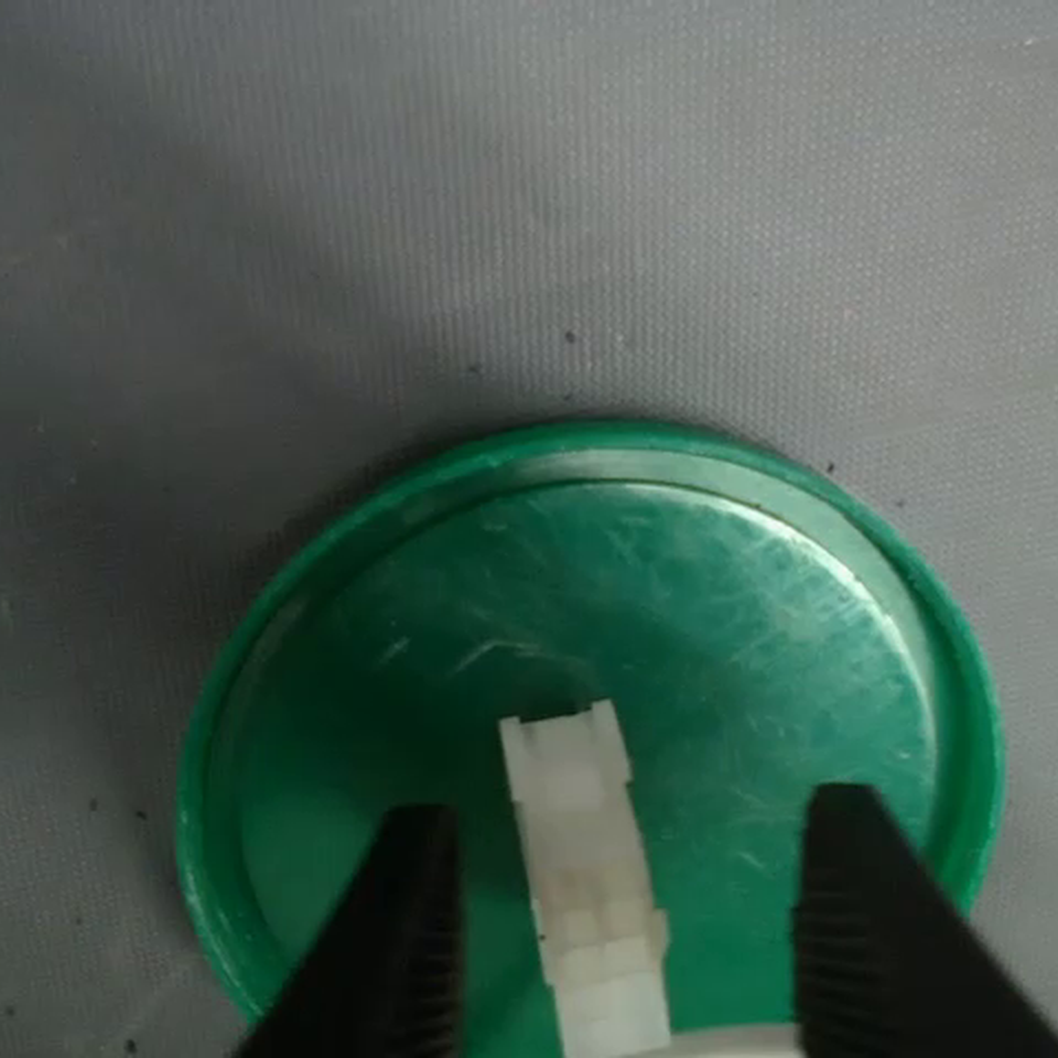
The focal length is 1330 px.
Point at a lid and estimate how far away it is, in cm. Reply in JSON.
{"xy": [787, 640], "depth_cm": 14.5}
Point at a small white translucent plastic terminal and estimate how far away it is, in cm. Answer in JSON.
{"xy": [583, 873], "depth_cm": 13.3}
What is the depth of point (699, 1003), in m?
0.154
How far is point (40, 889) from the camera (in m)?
0.152
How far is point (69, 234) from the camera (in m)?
0.128
